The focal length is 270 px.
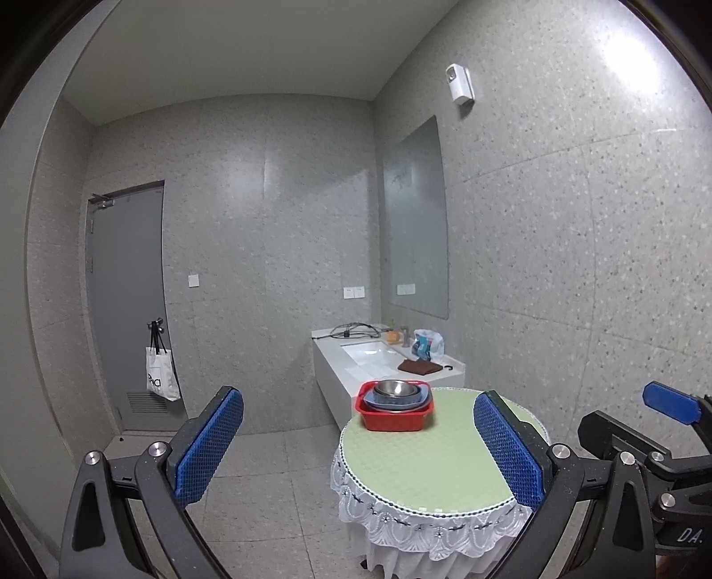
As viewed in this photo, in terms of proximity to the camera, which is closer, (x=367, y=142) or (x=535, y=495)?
(x=535, y=495)

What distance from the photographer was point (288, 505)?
4.341ft

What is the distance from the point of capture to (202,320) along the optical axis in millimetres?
1912

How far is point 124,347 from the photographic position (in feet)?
5.685

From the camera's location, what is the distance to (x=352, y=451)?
0.640 meters

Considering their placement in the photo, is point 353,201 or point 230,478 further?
point 353,201

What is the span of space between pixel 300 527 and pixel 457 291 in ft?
5.112

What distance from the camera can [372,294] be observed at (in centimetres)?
230.7

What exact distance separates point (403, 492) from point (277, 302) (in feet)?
5.921

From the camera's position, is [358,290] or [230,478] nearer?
[230,478]

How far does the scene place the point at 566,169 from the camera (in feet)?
1.980

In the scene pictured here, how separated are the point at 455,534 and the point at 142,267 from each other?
2.495m

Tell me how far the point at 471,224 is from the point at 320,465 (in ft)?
5.939

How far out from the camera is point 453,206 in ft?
4.111

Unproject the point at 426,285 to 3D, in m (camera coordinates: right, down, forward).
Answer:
(0.428, -0.149, 1.614)

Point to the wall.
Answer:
(631, 62)

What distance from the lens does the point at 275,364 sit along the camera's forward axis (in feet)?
6.999

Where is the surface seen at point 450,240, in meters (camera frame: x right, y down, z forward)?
(0.492, -0.359, 1.333)
